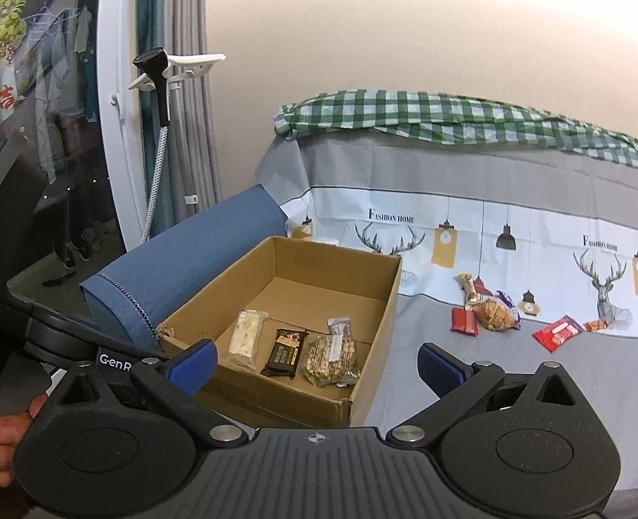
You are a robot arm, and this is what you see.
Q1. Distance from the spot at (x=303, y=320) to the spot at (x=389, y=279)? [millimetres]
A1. 179 millimetres

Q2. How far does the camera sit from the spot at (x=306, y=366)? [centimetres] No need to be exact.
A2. 42 centimetres

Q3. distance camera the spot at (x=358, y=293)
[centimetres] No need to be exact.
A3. 62 centimetres

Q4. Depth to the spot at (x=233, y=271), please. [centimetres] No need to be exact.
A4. 53 centimetres

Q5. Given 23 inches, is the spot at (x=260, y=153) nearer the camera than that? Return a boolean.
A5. False

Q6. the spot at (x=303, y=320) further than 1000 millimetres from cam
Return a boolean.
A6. False

